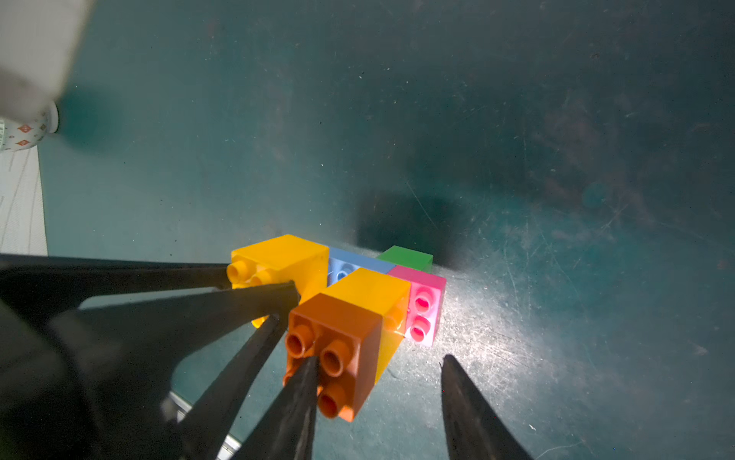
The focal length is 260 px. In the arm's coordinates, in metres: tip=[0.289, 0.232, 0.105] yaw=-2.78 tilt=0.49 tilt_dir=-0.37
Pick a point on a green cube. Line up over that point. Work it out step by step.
Green cube: pixel (407, 257)
Going straight down, the gripper lands at: (373, 373)
Offset right in the picture ≈ -0.005 m (measured parallel to the ground, though from here the point appears right of the landing spot)
Offset up in the picture ≈ 0.023 m
Picture right, in the arm's axes = (cos(yaw), sin(yaw)) = (cos(-2.78), sin(-2.78)) = (-0.935, -0.354)
Picture up, in the arm's axes = (-sin(yaw), cos(yaw)) = (0.354, -0.935)
Move = offset right × picture right + offset up × picture up = -0.005 × (-0.935, -0.354) + 0.023 × (0.354, -0.935) = (0.013, -0.020) m
Target = tip + move = (0.289, 0.232) + (0.013, -0.020) = (0.302, 0.212) m
Length of the move = √(0.013² + (-0.020)²) = 0.024 m
Already lined up (within 0.02 m)? 0.024 ≥ 0.02, so no
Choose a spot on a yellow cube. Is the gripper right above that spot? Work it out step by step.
Yellow cube: pixel (284, 259)
Going straight down, the gripper lands at: (373, 373)
Offset right in the picture ≈ -0.051 m
Offset up in the picture ≈ 0.031 m
Picture right, in the arm's axes = (cos(yaw), sin(yaw)) = (cos(-2.78), sin(-2.78)) = (-0.935, -0.354)
Picture up, in the arm's axes = (-sin(yaw), cos(yaw)) = (0.354, -0.935)
Move = offset right × picture right + offset up × picture up = -0.051 × (-0.935, -0.354) + 0.031 × (0.354, -0.935) = (0.059, -0.011) m
Target = tip + move = (0.289, 0.232) + (0.059, -0.011) = (0.348, 0.221) m
Length of the move = √(0.059² + (-0.011)²) = 0.060 m
Lined up (within 0.02 m)? 0.060 ≥ 0.02, so no
